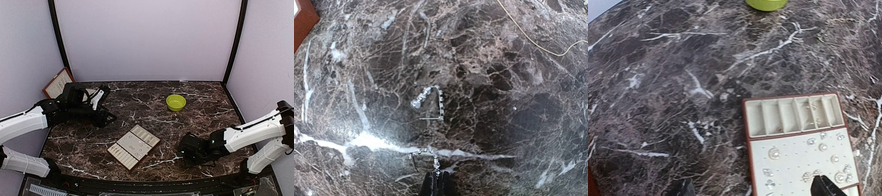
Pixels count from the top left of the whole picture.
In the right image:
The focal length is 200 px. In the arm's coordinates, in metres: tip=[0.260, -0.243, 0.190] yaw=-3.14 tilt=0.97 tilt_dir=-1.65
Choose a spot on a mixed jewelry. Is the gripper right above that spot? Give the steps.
Mixed jewelry: pixel (811, 142)
Where the gripper would land: (738, 190)
Offset right in the image ~ 0.099 m
Offset up in the image ~ 0.064 m
Image right, in the arm's axes = (cos(yaw), sin(yaw)) = (cos(-3.14), sin(-3.14)) = (-1.000, -0.002)
Image up, in the arm's axes = (-sin(yaw), cos(yaw)) = (0.002, -1.000)
Move = offset right * image right + offset up * image up = 0.099 * (-1.000, -0.002) + 0.064 * (0.002, -1.000) = (-0.099, -0.064) m
New position = tip + move = (0.260, -0.243) + (-0.099, -0.064) = (0.161, -0.307) m
Length of the move = sqrt((-0.099)**2 + (-0.064)**2) = 0.118 m
Lined up (within 0.02 m)? 0.118 >= 0.02, so no
